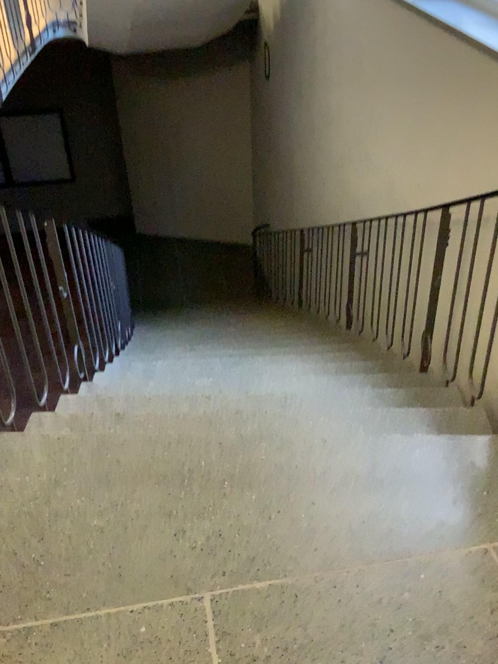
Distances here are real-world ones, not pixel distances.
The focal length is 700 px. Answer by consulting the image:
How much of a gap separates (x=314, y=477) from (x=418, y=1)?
2594 mm

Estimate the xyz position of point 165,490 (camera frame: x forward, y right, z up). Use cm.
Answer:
(195, -23, -44)

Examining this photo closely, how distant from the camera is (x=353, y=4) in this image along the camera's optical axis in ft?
13.8

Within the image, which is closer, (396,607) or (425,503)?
(396,607)

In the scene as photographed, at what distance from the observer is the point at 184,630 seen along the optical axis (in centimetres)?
160

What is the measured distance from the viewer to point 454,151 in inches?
127

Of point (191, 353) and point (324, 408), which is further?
point (191, 353)

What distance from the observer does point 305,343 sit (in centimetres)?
399

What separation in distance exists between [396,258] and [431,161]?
590 millimetres

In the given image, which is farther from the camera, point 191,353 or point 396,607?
point 191,353

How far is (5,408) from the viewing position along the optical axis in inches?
87.2

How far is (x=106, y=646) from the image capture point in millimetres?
1577

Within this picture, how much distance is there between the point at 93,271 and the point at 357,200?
1.92m

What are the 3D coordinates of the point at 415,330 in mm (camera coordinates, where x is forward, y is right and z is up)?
(3541, 854, 8)

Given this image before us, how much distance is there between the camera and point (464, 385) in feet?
9.07

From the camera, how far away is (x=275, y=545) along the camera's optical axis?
1.78m

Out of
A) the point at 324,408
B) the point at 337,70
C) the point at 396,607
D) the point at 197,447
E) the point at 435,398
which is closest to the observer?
the point at 396,607

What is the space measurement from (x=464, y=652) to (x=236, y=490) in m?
0.71

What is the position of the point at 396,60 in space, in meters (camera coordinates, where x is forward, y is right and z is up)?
(3.78, 0.81, 1.50)

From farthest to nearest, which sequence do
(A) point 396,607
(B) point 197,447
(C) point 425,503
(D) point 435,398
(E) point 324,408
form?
(D) point 435,398 → (E) point 324,408 → (B) point 197,447 → (C) point 425,503 → (A) point 396,607

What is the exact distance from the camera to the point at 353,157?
4569 mm

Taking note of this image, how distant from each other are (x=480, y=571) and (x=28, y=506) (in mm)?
1185

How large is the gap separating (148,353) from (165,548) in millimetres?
1891
